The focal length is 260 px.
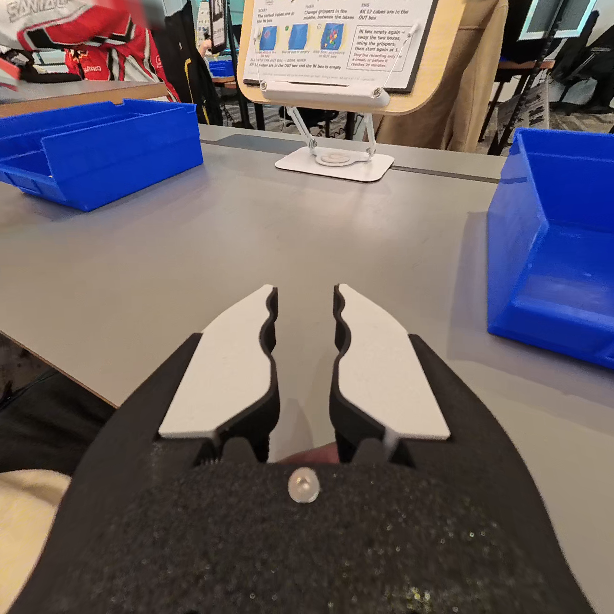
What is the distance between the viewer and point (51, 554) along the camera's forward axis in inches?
1.73

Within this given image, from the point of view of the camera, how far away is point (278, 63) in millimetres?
421

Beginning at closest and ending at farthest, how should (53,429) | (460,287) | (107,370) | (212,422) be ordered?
1. (212,422)
2. (107,370)
3. (460,287)
4. (53,429)

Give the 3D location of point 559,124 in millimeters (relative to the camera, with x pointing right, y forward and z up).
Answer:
(3616, 3684, 2609)

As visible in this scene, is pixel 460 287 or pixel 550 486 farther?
pixel 460 287

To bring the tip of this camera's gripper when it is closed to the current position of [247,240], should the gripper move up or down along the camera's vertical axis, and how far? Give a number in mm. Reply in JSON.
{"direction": "up", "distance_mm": 78}

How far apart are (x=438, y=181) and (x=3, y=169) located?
71.7 centimetres

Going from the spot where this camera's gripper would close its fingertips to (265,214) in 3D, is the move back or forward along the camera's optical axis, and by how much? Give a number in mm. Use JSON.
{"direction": "forward", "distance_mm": 251}

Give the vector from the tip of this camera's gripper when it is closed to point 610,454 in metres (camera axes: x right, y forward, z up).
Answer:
(0.189, 0.016, -0.101)

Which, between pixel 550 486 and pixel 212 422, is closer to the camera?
pixel 212 422

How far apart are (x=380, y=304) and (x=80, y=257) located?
36.3 centimetres

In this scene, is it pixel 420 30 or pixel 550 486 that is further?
pixel 420 30

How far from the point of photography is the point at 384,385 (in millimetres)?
74

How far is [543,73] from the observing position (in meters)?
1.577

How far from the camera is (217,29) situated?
1054mm

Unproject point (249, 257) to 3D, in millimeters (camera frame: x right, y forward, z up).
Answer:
(-71, 316, 61)

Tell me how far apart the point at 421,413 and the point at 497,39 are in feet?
6.124

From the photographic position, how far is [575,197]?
1.100 feet

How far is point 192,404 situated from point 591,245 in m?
0.467

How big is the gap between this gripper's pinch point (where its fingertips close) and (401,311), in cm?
14.0

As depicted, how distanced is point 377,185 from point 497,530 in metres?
0.504

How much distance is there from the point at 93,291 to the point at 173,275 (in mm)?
81

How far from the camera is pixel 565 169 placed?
32.4 cm

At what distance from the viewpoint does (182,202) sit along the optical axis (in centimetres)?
42.6

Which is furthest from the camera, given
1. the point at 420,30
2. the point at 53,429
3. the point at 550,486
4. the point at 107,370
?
the point at 420,30

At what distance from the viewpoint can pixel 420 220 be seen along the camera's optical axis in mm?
373

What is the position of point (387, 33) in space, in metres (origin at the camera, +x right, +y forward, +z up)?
(0.112, 0.359, 0.381)
